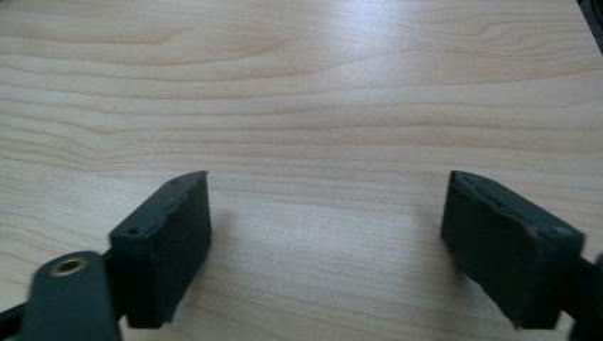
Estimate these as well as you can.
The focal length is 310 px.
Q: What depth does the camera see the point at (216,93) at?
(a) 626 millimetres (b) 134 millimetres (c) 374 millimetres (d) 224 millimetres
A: b
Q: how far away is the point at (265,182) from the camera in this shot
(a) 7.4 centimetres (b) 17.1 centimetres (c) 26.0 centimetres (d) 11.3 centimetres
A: d
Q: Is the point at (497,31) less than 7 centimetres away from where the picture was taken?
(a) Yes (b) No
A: b
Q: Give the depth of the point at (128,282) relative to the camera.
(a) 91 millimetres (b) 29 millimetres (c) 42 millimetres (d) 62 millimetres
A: d
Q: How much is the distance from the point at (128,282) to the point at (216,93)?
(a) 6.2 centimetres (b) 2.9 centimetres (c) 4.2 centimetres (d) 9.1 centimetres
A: d
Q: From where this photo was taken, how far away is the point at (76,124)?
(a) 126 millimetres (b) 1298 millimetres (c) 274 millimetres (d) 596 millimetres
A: a
